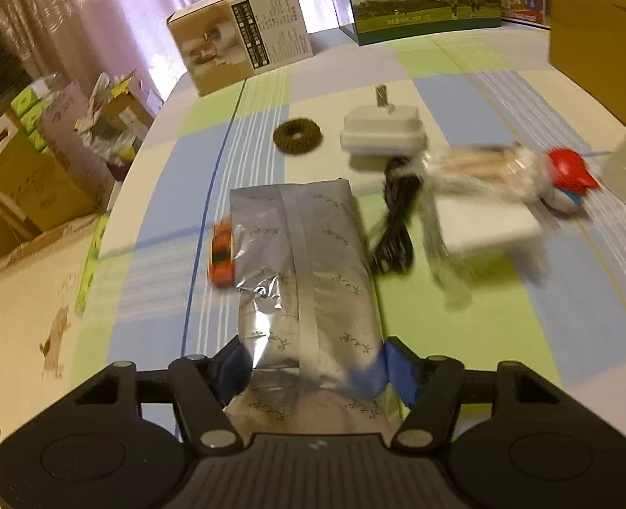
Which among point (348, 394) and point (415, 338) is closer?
point (348, 394)

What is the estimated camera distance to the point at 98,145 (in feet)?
2.701

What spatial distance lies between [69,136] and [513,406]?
1.168 meters

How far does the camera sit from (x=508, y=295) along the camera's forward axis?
174mm

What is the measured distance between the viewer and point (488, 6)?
388mm

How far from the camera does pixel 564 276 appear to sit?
0.555ft

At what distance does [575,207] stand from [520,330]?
10.1 cm

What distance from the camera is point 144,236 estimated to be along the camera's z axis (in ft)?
0.946

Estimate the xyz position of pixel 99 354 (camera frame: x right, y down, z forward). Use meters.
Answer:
(-0.170, 0.078, 0.219)

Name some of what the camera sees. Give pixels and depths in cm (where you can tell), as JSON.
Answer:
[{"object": "silver foil pouch", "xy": [303, 263]}, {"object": "white charger", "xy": [384, 131], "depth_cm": 23.4}, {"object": "red toy", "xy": [570, 176], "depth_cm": 16.9}, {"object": "black cable", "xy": [395, 227]}, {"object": "orange toy car", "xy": [222, 256], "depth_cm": 22.2}, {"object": "bench", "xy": [485, 335], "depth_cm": 16.5}]

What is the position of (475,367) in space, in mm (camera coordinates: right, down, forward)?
(86, 59, 156)

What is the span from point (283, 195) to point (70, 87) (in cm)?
122.4

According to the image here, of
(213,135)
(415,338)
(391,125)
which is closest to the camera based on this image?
(415,338)

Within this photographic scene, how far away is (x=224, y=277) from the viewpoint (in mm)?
218

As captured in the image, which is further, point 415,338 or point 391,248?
point 391,248

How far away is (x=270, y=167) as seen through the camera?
0.299 m

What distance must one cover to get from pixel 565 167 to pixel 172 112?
0.493 m

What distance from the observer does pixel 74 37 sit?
0.979 metres
